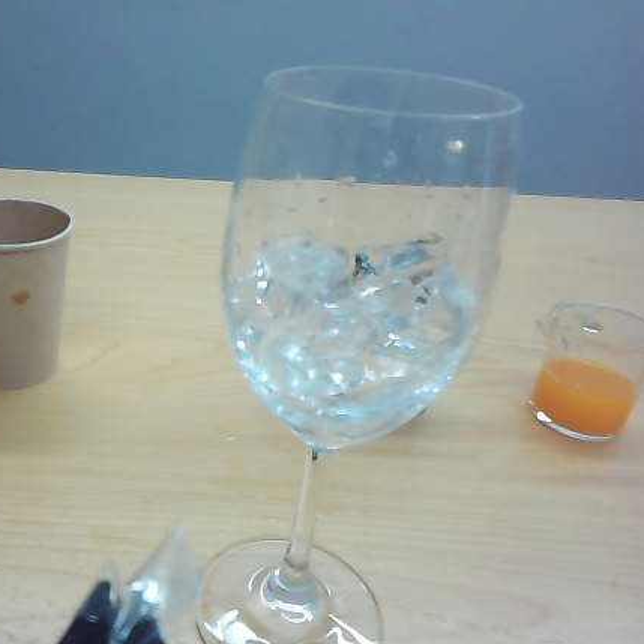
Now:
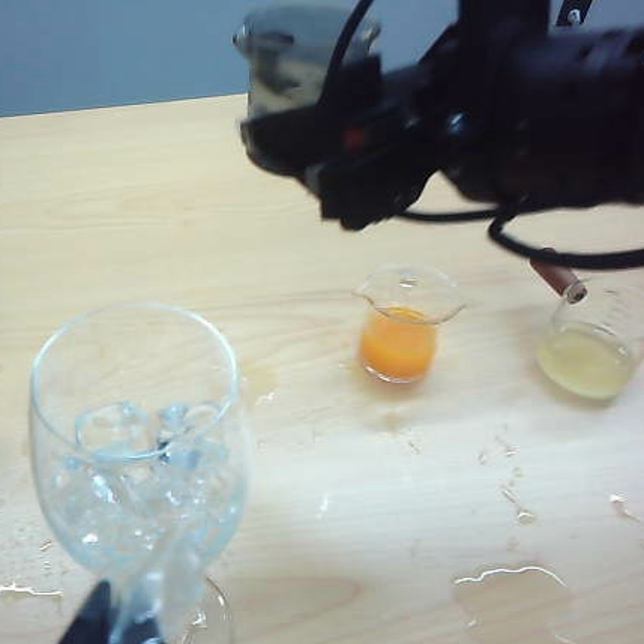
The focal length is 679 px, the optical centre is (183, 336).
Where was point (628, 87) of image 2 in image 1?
moved
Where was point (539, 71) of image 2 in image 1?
moved
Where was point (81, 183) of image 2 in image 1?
[213, 226]
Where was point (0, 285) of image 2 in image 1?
[125, 284]
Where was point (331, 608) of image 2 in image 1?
[511, 627]
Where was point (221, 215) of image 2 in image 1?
hidden
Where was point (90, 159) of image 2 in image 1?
[223, 211]
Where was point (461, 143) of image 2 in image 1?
moved
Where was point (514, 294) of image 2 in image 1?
out of view
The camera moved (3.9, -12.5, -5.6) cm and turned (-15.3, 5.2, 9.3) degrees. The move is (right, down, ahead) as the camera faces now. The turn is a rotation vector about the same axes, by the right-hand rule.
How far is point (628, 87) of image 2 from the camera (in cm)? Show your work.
Match in image 1: it moved, so can't triangulate
Depth by eye: about 20.6 cm
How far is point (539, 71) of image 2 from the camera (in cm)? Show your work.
Match in image 1: it moved, so can't triangulate
Depth by eye: about 22.2 cm
